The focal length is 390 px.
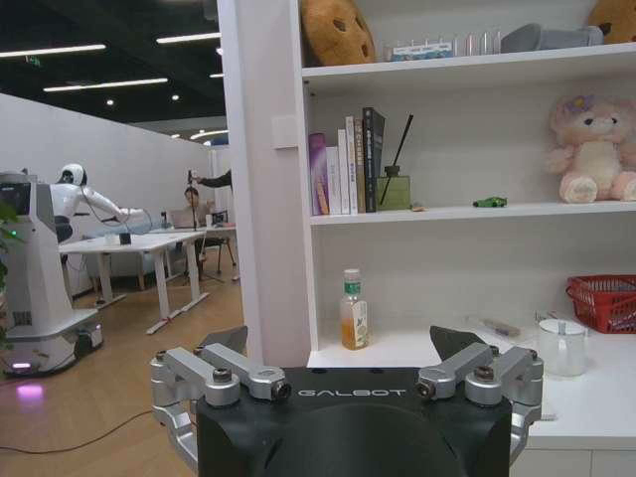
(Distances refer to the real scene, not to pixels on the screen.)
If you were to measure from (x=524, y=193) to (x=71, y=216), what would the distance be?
2961 millimetres

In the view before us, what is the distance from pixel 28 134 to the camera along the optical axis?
3718 mm

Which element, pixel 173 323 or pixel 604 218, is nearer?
pixel 604 218

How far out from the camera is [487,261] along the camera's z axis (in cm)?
116.0

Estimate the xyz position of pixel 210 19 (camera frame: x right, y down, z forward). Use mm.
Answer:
(-1393, -2901, 4991)

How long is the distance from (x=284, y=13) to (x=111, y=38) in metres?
5.353

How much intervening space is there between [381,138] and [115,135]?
4775mm

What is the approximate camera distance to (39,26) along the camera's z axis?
5.086m

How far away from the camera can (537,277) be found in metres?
1.155

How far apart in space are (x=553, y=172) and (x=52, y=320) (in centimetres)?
290.8

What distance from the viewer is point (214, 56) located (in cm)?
576.1

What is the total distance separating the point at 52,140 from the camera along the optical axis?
395.7 cm

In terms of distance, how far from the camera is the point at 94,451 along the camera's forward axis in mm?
1782

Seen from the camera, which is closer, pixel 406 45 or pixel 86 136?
pixel 406 45

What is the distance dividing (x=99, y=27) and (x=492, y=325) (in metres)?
5.893

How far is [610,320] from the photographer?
990 mm

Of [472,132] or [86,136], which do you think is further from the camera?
[86,136]

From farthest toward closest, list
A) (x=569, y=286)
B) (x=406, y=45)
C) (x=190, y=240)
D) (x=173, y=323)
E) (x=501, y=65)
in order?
(x=190, y=240), (x=173, y=323), (x=569, y=286), (x=406, y=45), (x=501, y=65)

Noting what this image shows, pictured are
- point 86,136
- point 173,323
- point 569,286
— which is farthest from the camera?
point 86,136

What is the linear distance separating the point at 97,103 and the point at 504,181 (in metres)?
6.391

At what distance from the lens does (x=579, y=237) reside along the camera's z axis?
3.693 ft

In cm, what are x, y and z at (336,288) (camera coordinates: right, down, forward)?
(5.6, 13.8, 121.4)

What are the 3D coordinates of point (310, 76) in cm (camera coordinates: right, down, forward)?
(-1.8, -38.7, 89.5)
